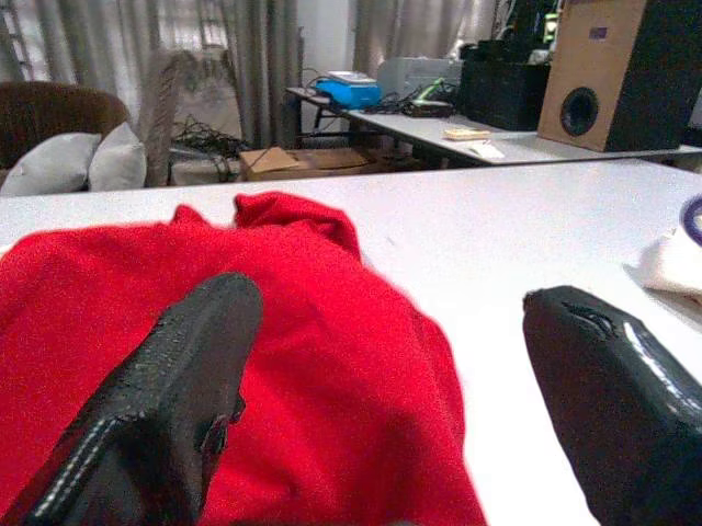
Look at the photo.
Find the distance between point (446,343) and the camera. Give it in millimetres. roughly 281 millimetres
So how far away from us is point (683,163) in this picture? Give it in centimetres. roughly 111.3 centimetres
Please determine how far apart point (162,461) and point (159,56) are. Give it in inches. roughly 55.4 inches
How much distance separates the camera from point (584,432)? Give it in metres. roughly 0.076 metres
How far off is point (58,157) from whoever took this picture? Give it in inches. roughly 46.5 inches
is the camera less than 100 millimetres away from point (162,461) yes
